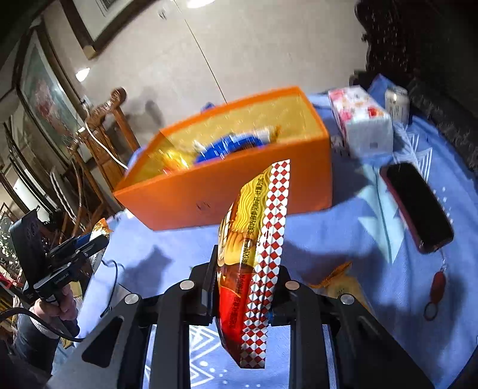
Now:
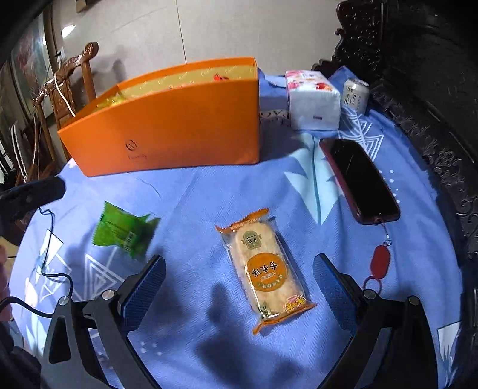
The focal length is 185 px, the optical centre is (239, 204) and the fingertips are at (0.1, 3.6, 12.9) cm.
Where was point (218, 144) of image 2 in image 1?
[295, 198]
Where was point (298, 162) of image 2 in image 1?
[368, 204]
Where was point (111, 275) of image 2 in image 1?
[207, 331]
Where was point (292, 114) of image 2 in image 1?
[350, 145]
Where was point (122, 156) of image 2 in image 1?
[193, 214]
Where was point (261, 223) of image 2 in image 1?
[348, 276]
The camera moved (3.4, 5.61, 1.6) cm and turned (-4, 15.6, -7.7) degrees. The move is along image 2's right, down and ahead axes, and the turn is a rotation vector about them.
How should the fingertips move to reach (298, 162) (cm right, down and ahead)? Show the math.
Match in image 1: (368, 204)
Lens distortion: too large to triangulate
Estimated depth ≈ 22.3 cm
Right of the camera ≈ 7.5 cm
Down from the camera ≈ -5.2 cm
Offset = (right, down, depth) − fingertips = (7.5, -5.2, 22.3) − (0.1, 3.6, 12.9) = (7.4, -8.8, 9.4) cm
Would closing now pinch that exact spot? no
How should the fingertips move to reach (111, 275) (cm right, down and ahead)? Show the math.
Match in image 1: (207, 331)
Lens distortion: too large to triangulate
Estimated depth ≈ 15.9 cm
Right of the camera ≈ -14.4 cm
Down from the camera ≈ 8.0 cm
Offset = (right, down, depth) − fingertips = (-14.4, 8.0, 15.9) − (0.1, 3.6, 12.9) = (-14.5, 4.4, 3.0) cm
Would closing now pinch that exact spot? no
